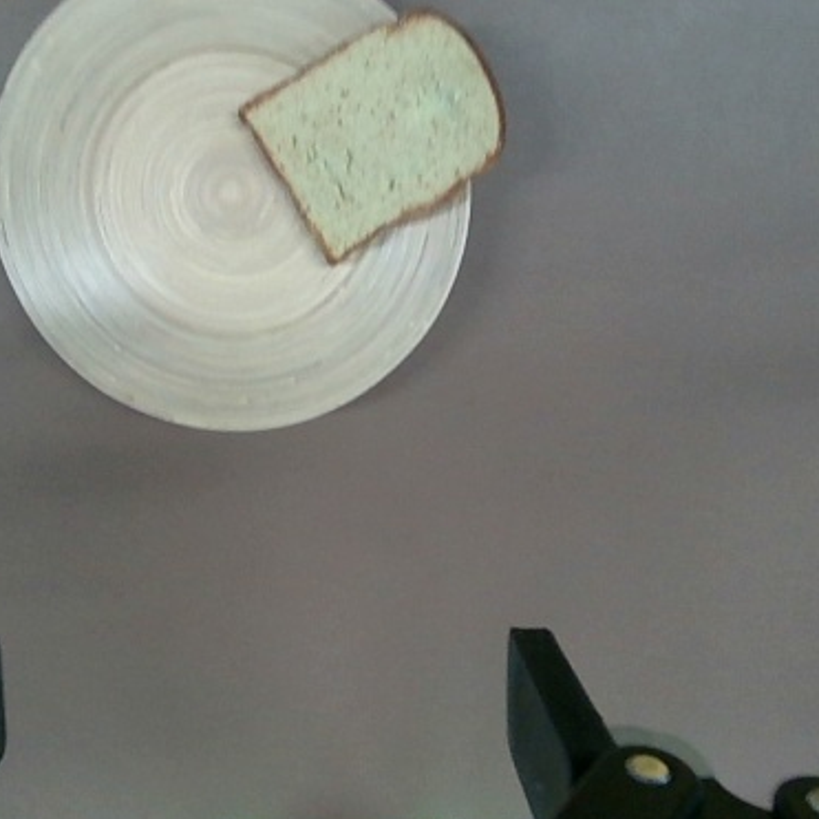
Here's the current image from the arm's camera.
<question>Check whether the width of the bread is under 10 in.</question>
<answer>Yep</answer>
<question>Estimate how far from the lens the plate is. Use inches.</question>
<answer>Estimated at 22 in.</answer>
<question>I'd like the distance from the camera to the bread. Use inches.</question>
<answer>I'd estimate 20 in.</answer>
